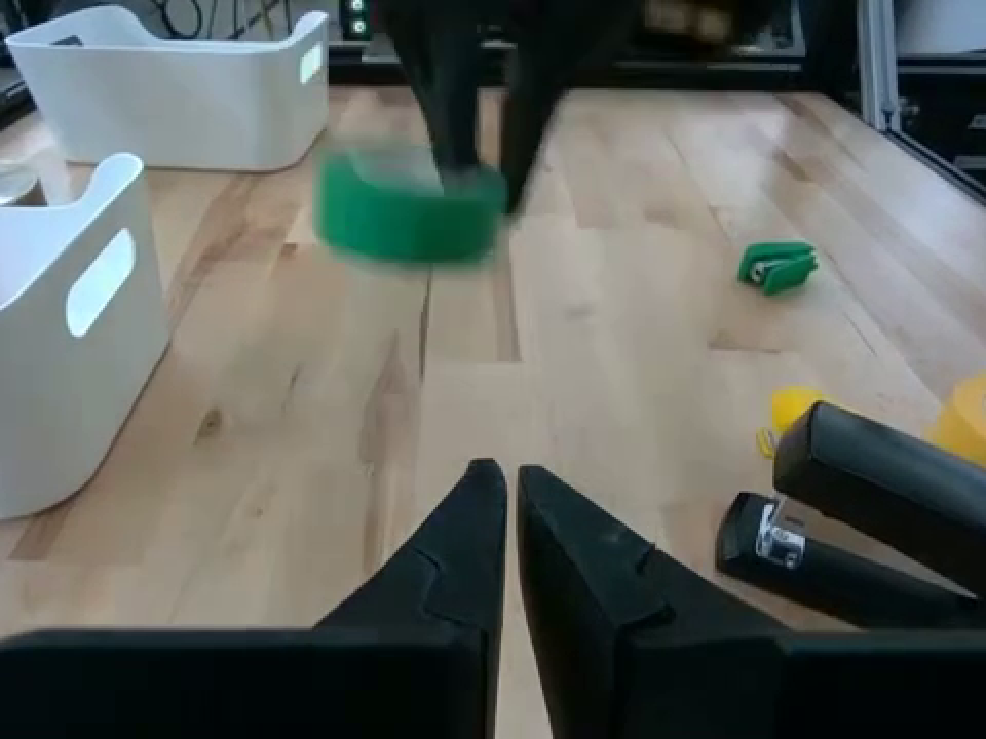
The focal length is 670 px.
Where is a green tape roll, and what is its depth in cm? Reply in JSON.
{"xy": [391, 218], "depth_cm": 18.6}
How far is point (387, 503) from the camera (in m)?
0.235
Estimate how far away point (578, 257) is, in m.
0.379
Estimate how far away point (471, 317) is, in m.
0.330
